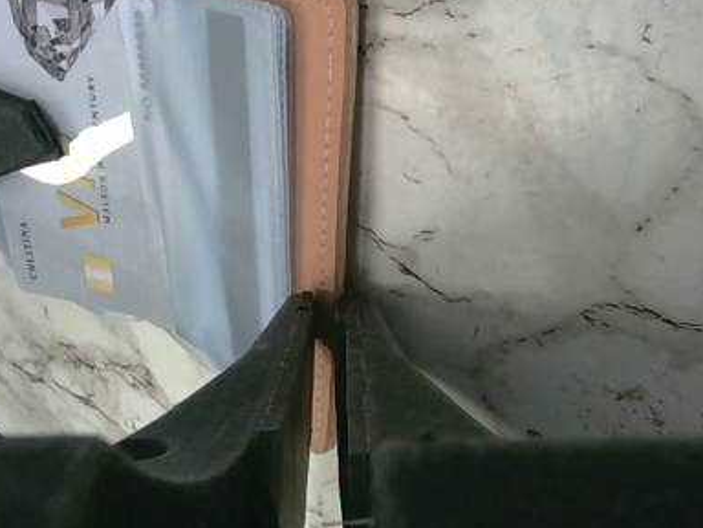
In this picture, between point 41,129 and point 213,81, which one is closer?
point 213,81

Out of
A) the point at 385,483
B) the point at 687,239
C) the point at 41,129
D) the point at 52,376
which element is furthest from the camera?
the point at 52,376

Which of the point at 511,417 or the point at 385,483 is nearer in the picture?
the point at 385,483

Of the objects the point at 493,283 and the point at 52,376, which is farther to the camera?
the point at 52,376

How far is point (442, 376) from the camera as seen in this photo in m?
0.145

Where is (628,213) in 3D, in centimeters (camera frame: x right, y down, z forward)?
(4.1, -0.8, 10.5)

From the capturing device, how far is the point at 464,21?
0.111 meters

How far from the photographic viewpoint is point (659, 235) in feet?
0.340

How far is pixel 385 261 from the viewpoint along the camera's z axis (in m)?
0.143

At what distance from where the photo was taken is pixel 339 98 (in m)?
0.130

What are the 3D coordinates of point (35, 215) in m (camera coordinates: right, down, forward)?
(-0.086, -0.013, 0.196)

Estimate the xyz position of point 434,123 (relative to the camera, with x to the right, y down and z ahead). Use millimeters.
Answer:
(14, -24, 122)

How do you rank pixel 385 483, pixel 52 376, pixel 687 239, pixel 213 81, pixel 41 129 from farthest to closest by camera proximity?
pixel 52 376, pixel 41 129, pixel 213 81, pixel 687 239, pixel 385 483

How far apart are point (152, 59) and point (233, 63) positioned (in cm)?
2.6

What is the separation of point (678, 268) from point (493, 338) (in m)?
0.038

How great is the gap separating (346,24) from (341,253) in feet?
0.151

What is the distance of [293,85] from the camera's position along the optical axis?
13.5 centimetres

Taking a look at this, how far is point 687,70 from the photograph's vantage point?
0.092 meters

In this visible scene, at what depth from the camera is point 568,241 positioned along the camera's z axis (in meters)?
0.114

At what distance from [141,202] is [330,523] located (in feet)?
0.318

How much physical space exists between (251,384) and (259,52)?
0.220ft

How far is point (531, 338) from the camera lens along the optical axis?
0.415 ft

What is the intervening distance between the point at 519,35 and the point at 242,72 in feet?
0.188
